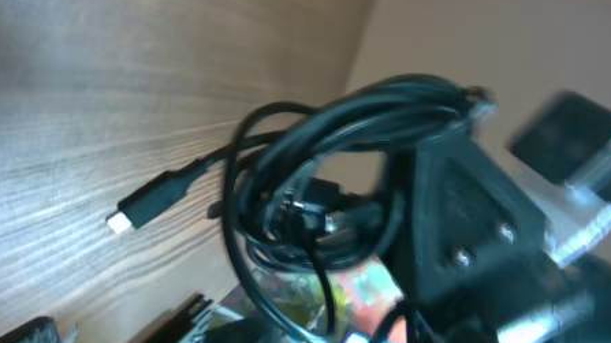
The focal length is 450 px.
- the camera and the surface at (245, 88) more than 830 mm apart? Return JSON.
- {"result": false}
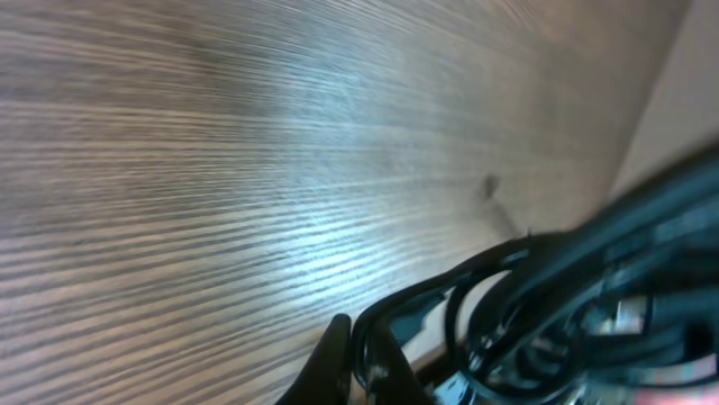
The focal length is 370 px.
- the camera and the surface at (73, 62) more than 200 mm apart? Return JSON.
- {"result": false}
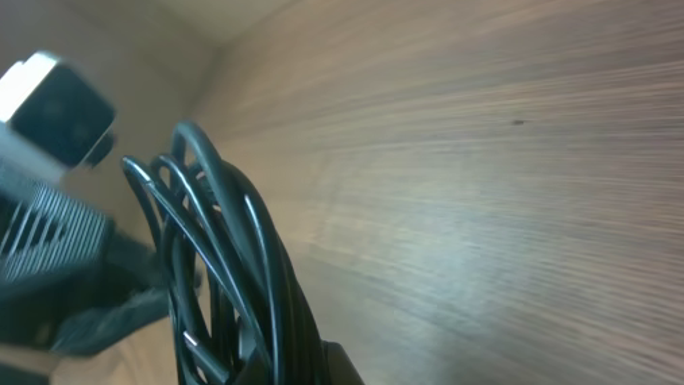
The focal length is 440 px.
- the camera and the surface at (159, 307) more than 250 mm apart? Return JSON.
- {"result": false}
